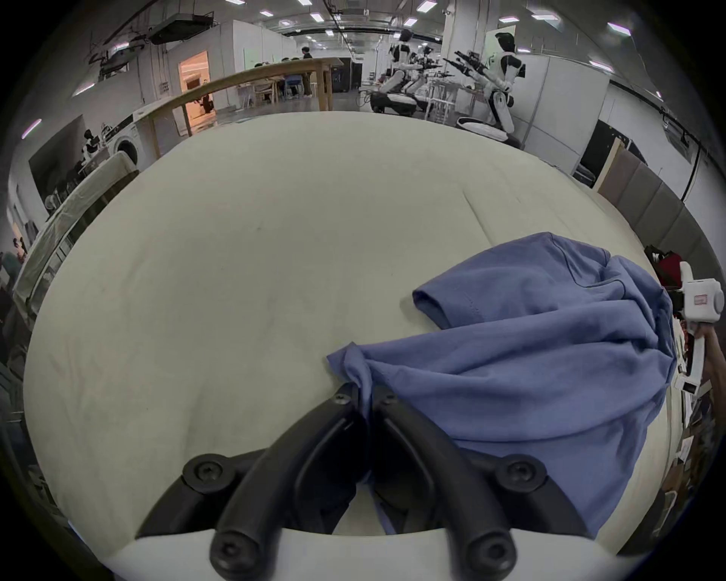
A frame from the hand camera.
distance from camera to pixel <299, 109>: 3106 millimeters
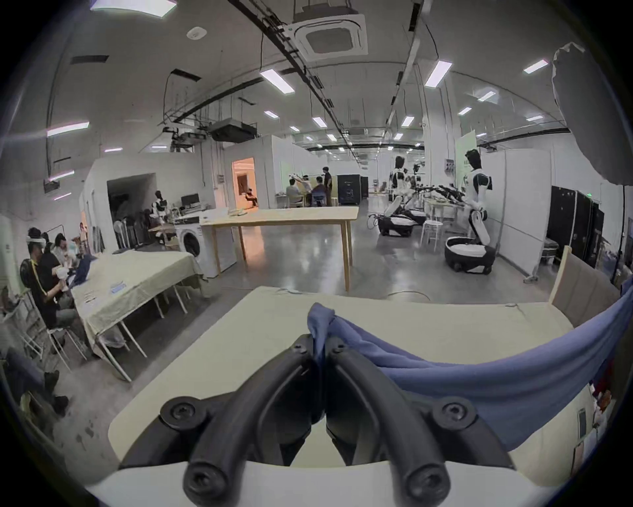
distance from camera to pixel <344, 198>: 7296 millimeters
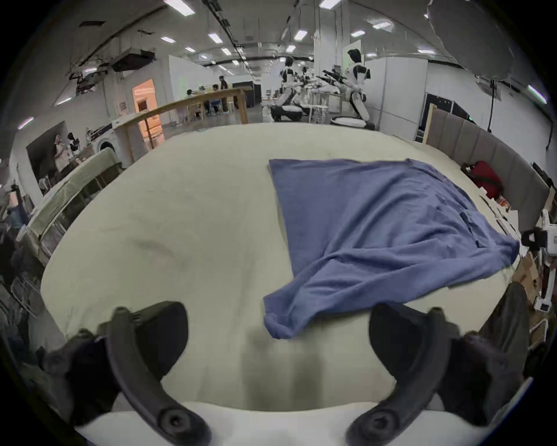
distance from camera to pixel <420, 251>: 170 millimeters
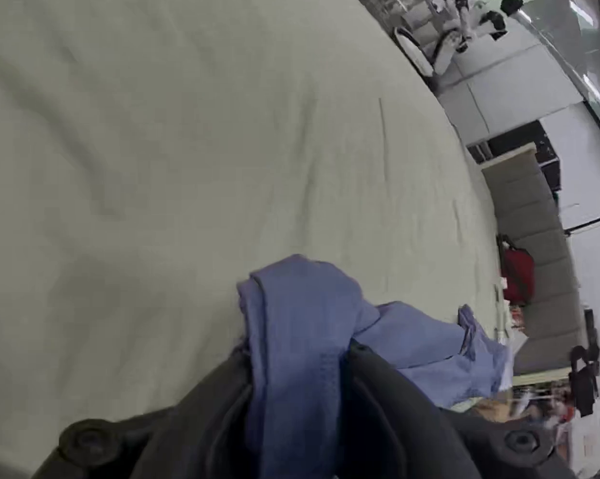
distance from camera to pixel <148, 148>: 156 millimeters
